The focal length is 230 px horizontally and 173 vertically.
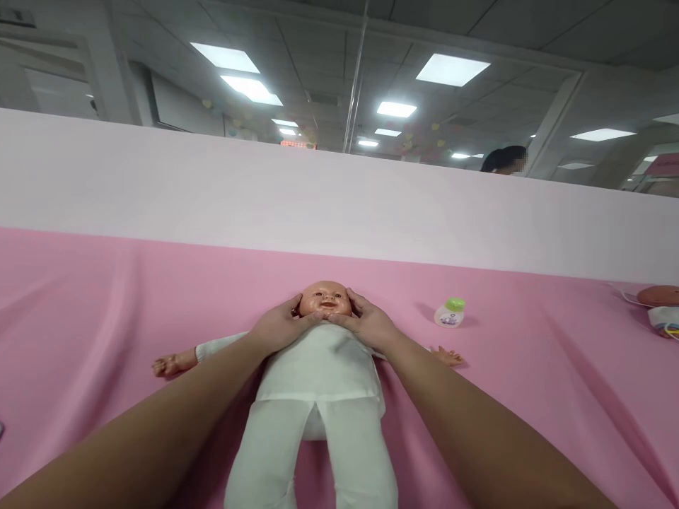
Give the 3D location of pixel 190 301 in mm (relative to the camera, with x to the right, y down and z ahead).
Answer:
(-345, 145, 545)

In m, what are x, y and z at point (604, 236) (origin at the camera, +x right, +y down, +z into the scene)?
(1.204, -0.106, 0.967)

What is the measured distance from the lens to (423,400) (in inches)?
11.58

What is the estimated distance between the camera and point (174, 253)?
82.8cm

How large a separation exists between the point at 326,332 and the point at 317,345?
0.034 m

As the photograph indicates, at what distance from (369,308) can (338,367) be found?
14.0 cm

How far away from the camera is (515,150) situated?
1.461m

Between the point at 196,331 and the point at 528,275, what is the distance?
115.5cm

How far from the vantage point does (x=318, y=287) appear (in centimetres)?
47.4

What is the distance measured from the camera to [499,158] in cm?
151.1

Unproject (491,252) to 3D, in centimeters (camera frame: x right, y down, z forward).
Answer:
(63.2, -1.3, 90.3)

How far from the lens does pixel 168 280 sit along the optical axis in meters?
0.626

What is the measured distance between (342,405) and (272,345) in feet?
0.452

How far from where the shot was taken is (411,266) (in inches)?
30.73

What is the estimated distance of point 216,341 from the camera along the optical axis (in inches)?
15.14

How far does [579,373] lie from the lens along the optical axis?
0.417 metres

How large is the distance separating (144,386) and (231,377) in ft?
0.497

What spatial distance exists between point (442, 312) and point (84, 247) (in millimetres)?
1204
